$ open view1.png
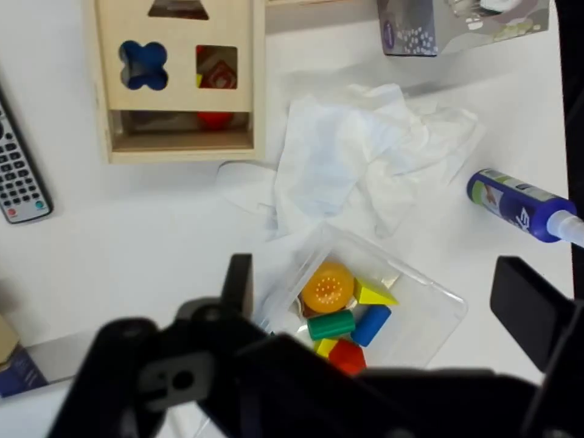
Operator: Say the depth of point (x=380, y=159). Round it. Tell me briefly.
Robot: 21 inches from the camera.
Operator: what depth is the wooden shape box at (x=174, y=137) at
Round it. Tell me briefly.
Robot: Close to 17 inches.
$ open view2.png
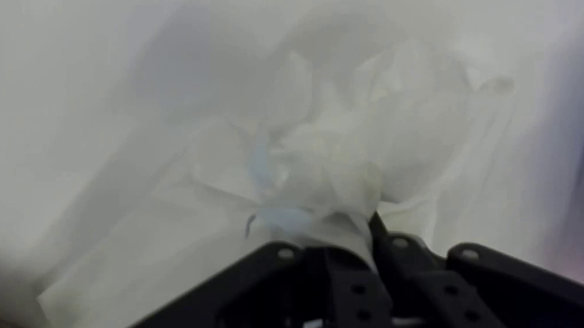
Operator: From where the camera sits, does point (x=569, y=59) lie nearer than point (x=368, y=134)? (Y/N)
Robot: N
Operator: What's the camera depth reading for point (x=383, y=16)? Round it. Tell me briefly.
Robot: Maybe 7 inches.
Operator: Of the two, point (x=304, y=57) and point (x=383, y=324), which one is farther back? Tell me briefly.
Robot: Farther: point (x=304, y=57)
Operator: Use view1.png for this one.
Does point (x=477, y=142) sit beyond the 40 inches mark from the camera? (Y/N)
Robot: N
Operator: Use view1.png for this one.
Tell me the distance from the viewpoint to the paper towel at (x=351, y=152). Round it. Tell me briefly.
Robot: Looks like 20 inches.
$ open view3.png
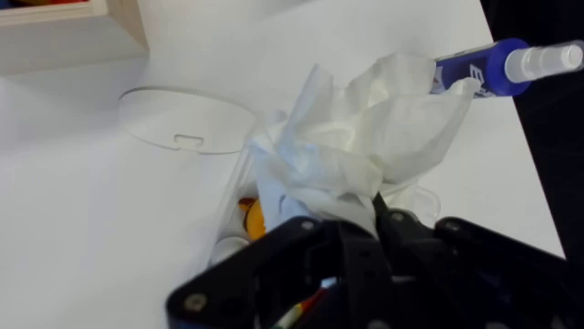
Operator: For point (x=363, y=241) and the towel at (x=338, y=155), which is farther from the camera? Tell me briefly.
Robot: The towel at (x=338, y=155).
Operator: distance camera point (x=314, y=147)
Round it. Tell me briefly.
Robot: Its depth is about 6 inches.
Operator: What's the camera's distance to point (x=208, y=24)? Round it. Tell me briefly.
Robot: 14 inches, roughly.
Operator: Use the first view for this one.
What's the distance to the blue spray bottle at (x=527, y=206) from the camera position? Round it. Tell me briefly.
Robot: It's about 19 inches away.
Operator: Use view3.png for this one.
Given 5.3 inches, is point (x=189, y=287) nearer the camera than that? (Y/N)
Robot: Y
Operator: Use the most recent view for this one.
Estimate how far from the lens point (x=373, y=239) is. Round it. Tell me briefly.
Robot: Approximately 4 inches.
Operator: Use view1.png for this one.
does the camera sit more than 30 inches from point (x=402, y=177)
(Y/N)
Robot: N
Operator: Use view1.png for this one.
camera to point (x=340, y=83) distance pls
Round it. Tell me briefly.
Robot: About 21 inches.
